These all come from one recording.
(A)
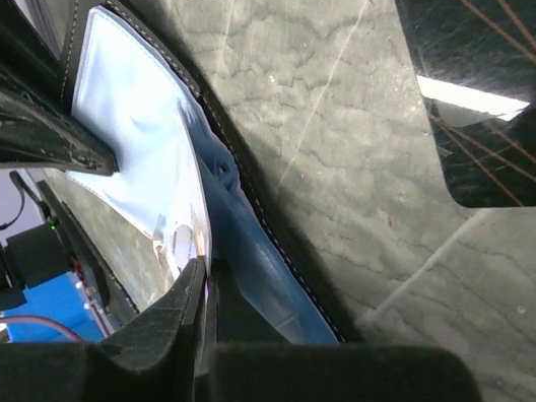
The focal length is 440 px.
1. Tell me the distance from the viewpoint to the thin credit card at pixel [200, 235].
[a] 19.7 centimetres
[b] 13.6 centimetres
b
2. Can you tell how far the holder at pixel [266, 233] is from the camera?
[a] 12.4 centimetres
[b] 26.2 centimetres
a
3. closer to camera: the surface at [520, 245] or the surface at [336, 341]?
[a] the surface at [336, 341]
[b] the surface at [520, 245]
b
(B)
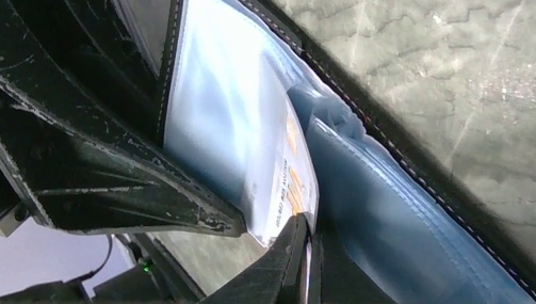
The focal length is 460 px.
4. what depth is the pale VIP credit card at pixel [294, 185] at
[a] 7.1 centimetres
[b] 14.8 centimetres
b
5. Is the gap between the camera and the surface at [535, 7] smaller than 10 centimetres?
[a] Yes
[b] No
a
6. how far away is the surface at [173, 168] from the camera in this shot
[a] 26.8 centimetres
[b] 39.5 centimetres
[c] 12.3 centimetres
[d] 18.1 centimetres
d
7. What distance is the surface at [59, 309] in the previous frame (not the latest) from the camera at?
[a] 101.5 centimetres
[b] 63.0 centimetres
b
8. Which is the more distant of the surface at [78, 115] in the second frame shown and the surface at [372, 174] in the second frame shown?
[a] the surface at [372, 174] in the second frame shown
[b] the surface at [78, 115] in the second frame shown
b
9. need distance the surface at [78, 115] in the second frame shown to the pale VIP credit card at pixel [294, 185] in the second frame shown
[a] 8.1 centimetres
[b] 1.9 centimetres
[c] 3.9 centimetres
a
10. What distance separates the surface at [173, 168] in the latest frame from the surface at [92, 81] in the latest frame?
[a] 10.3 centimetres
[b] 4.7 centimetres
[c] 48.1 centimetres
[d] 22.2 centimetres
b
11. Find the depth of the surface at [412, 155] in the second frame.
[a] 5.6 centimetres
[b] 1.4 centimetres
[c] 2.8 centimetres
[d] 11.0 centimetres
d
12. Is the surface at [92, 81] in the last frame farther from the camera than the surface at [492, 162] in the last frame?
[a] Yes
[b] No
a
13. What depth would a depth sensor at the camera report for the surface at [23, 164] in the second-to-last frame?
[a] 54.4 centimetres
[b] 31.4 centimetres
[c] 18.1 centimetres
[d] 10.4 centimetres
c
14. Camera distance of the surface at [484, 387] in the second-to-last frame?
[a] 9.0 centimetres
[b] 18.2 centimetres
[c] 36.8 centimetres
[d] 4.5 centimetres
a
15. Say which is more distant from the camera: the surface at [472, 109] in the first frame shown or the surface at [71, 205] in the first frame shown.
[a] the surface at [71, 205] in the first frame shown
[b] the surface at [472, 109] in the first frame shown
a
